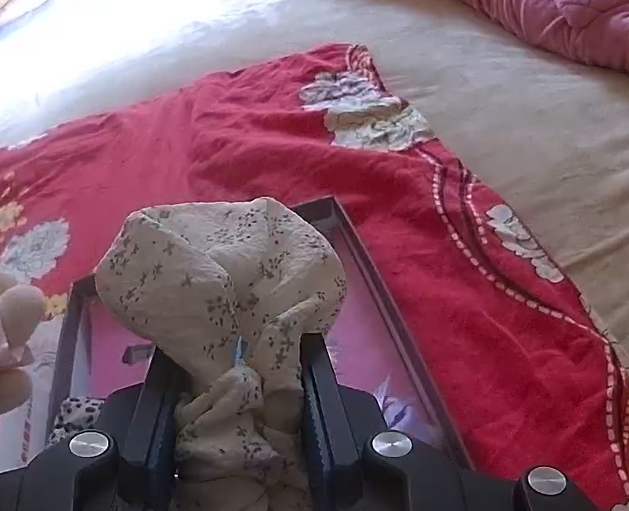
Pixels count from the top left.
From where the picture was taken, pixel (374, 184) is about 16.6 in away.
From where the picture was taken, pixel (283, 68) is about 26.1 in away.
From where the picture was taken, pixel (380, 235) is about 15.3 in away.
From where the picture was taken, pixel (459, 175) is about 16.3 in away.
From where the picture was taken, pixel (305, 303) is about 4.4 in away.
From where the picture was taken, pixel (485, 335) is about 12.0 in away.
